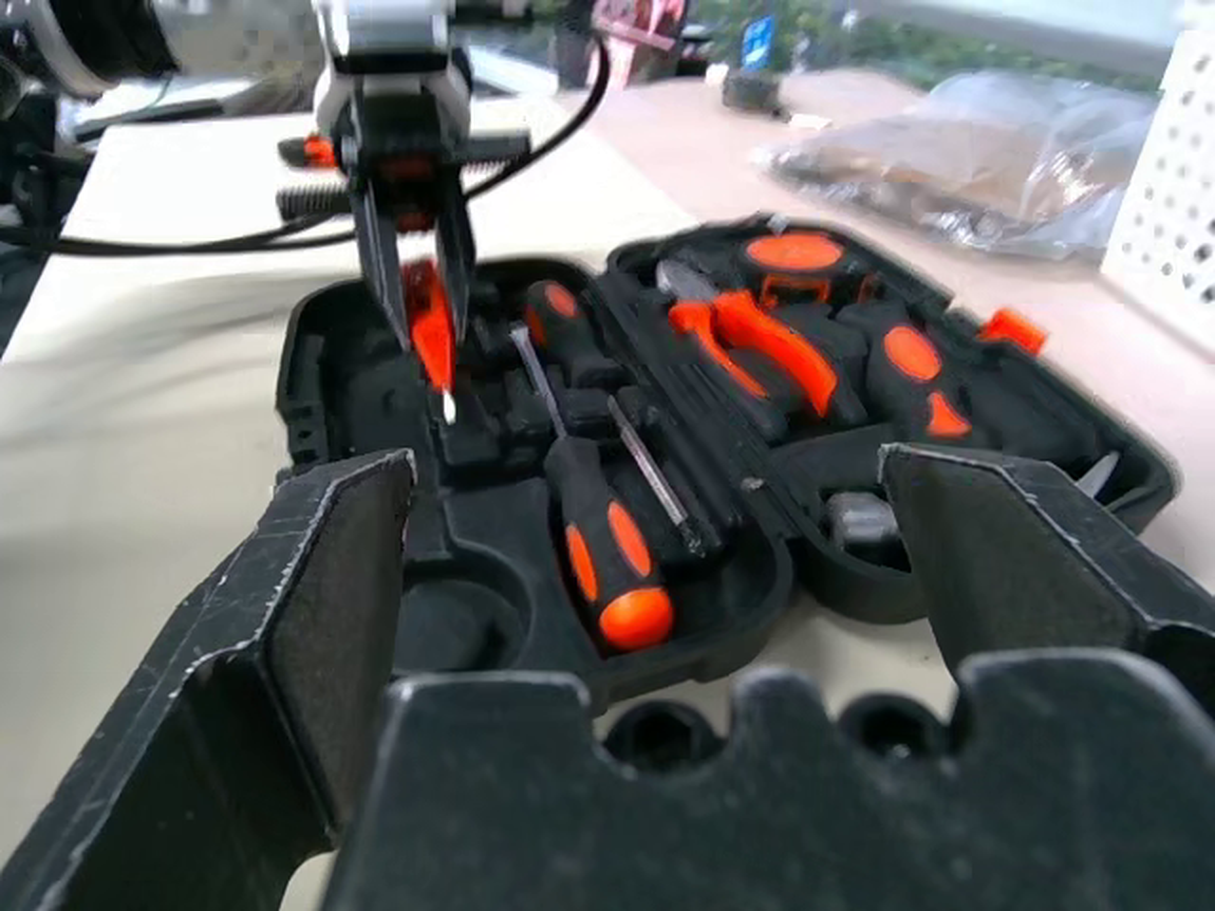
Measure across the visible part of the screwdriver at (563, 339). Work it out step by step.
True span ≈ 2.4 cm
Endpoints: (545, 351), (590, 323)
Span in pixels = √((590 - 545)² + (351 - 323)²) = 53 px
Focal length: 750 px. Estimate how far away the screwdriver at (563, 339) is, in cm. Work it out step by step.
Depth = focal length · true span / span in pixels = 750 · 2.4 / 53 = 34.0 cm
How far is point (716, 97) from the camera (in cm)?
75.0
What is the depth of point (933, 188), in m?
0.465
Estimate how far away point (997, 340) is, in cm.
31.4
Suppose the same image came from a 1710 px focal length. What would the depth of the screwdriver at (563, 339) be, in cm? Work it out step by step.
Depth = focal length · true span / span in pixels = 1710 · 2.4 / 53 = 77.4 cm
